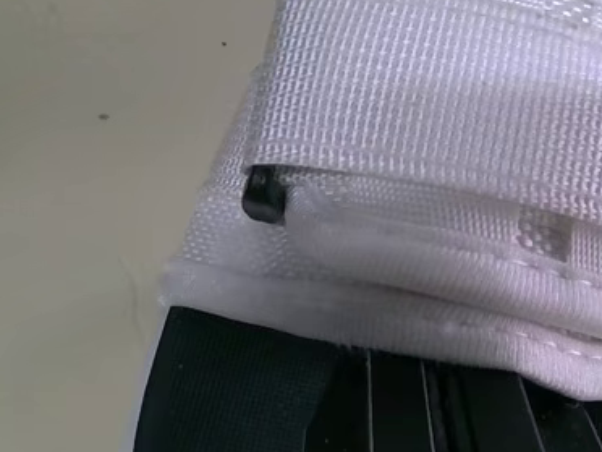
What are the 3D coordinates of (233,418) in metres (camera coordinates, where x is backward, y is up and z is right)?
(-0.084, -0.025, -0.009)

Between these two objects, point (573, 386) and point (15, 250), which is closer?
point (573, 386)

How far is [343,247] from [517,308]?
20 mm

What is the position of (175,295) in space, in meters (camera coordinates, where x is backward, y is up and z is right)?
(-0.088, -0.009, -0.017)

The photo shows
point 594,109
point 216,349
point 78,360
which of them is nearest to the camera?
point 594,109

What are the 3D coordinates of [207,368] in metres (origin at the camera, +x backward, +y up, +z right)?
(-0.086, -0.019, -0.012)

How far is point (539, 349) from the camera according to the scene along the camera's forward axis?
0.066 m

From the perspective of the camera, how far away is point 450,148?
2.54 inches

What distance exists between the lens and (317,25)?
69mm

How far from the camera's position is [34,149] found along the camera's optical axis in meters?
0.154

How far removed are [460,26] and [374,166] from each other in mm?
17

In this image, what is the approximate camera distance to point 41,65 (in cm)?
16.0

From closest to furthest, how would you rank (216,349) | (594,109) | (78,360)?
(594,109) → (216,349) → (78,360)

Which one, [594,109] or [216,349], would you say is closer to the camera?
[594,109]

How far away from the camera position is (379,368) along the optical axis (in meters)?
0.069

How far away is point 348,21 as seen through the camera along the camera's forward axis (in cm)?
6.9

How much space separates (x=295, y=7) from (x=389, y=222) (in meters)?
0.026

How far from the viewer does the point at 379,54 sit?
0.221 ft

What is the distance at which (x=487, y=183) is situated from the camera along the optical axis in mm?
63

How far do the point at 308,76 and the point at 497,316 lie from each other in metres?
0.033

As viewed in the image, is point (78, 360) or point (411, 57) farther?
point (78, 360)

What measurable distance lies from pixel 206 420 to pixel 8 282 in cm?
7.9
